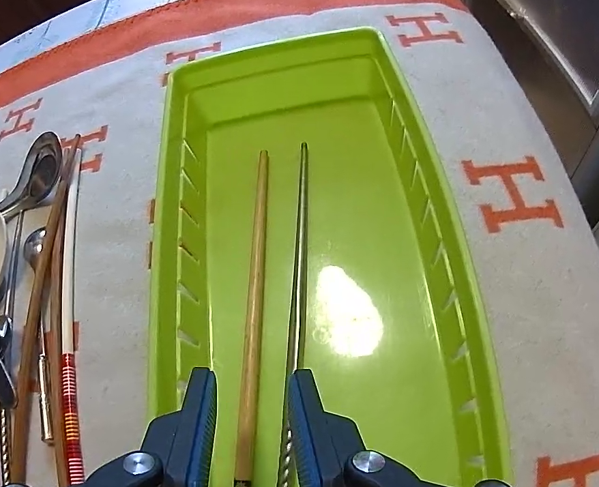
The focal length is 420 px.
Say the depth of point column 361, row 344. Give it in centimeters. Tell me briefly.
Its depth is about 17.5 centimeters.

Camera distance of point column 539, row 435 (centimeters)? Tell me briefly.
Roughly 14.5 centimeters.

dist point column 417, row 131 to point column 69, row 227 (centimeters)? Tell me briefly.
Looks like 20.4 centimeters.

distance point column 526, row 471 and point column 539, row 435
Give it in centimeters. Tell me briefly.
About 1.6 centimeters.

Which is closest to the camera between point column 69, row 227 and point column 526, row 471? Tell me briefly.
Point column 526, row 471.

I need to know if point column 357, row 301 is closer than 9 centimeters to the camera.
no

